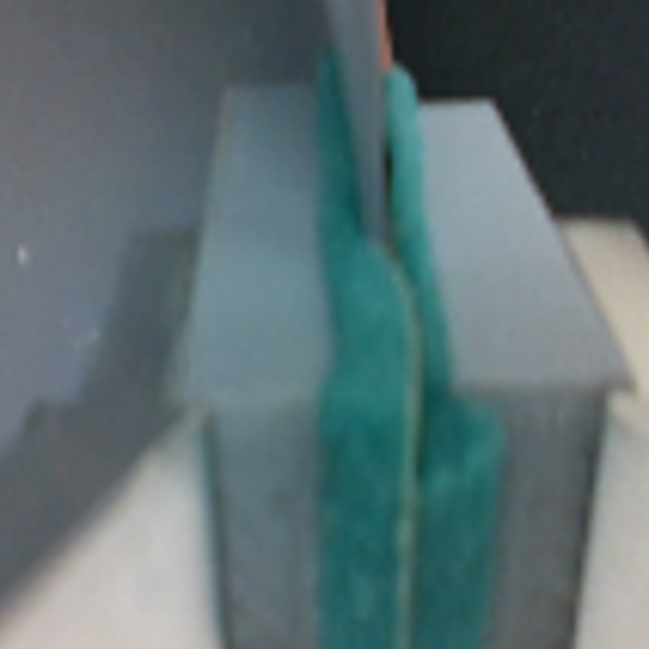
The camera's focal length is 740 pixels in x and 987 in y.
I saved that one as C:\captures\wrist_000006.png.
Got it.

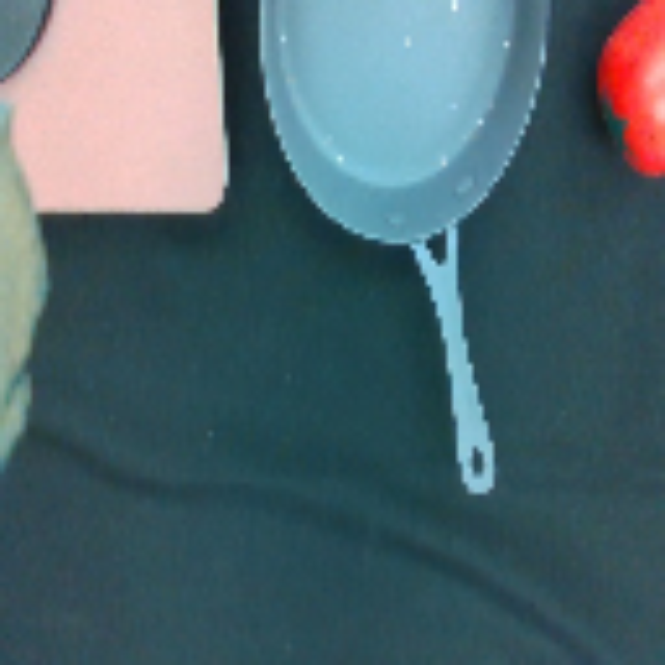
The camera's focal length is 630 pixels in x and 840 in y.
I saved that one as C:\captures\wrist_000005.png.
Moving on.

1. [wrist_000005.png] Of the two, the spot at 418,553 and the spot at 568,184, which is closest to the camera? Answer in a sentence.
The spot at 568,184 is closest.
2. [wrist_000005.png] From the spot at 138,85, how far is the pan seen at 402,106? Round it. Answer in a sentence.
I get 12 centimeters.
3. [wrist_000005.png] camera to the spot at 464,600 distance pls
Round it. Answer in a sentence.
The camera is 39 centimeters from the spot at 464,600.
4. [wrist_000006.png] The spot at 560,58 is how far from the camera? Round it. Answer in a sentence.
That's 16 centimeters.
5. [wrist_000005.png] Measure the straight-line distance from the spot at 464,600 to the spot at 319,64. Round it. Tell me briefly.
Approximately 25 centimeters.
